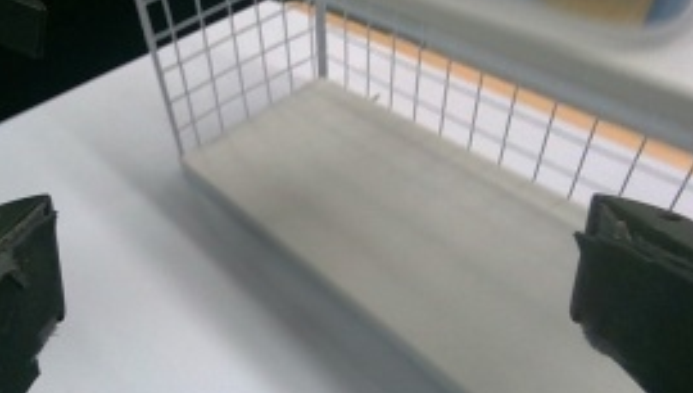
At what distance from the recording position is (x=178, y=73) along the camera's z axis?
536mm

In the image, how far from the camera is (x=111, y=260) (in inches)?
14.45

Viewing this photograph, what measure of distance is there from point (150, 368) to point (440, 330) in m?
0.16

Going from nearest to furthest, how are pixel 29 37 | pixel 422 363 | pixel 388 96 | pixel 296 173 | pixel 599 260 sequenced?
pixel 599 260 < pixel 29 37 < pixel 422 363 < pixel 296 173 < pixel 388 96

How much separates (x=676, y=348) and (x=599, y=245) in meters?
0.02

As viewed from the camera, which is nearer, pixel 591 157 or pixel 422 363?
pixel 422 363

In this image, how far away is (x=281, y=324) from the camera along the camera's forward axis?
0.33 metres

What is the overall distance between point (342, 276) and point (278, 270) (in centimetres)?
4.6

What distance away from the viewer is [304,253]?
0.35 metres

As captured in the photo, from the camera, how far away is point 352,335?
12.85 inches

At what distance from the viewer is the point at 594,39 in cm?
15.6

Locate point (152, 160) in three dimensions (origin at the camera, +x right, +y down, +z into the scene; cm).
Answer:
(-16.0, -3.0, 44.3)

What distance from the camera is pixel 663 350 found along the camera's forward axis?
8.2cm

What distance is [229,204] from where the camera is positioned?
1.275 feet

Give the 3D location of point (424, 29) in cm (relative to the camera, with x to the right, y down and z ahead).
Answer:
(2.5, -5.5, 18.7)

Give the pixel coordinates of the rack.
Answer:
(239, 32)

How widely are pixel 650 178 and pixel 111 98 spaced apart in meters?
0.45

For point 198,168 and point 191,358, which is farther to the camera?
point 198,168
